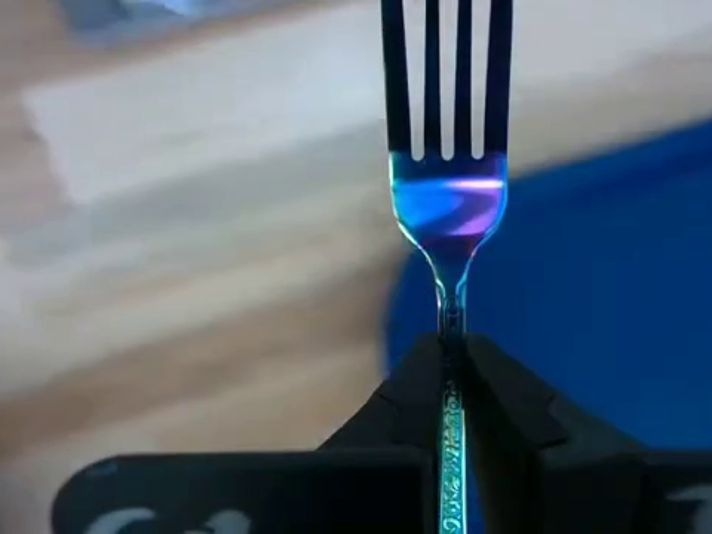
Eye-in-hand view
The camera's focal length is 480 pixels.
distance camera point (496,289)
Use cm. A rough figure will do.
Maybe 21 centimetres.
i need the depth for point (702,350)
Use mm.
215 millimetres from the camera.
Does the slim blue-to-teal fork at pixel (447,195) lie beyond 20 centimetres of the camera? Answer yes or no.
No.
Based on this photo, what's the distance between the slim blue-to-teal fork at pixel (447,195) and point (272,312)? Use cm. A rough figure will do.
Around 13 centimetres.
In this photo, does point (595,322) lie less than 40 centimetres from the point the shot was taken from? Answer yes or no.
Yes.
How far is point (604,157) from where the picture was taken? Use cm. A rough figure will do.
20 centimetres or so.
